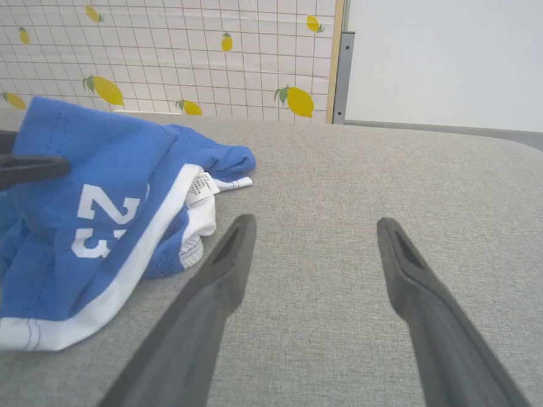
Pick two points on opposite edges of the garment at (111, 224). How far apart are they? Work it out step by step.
True span ≈ 13.5 cm
Edge pixels: (89, 334), (134, 118)
Span in pixels = sqrt((134 - 89)^2 + (334 - 118)^2) = 221 px
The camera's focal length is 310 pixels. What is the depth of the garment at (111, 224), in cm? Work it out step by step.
Distance = focal length * true span / span in pixels = 310 * 13.5 / 221 = 18.9 cm
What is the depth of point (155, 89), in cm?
91.2
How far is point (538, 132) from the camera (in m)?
1.127
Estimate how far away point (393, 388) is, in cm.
16.9
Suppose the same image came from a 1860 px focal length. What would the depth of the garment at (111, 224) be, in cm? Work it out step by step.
Distance = focal length * true span / span in pixels = 1860 * 13.5 / 221 = 113.6 cm
